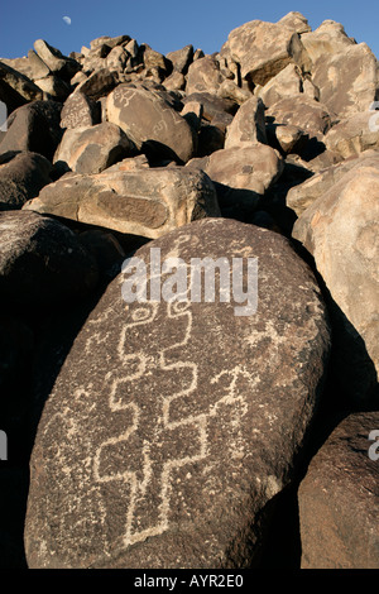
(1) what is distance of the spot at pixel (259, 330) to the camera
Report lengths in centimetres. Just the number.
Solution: 151.4
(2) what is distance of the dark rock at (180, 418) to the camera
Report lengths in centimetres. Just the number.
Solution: 141.1
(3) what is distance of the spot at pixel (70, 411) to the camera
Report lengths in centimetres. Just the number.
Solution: 151.2
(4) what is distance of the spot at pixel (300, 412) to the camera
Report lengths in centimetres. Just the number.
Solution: 136.4
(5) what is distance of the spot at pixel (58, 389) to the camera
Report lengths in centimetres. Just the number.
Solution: 158.3
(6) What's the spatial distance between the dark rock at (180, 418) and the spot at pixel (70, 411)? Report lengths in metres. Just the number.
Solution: 0.320
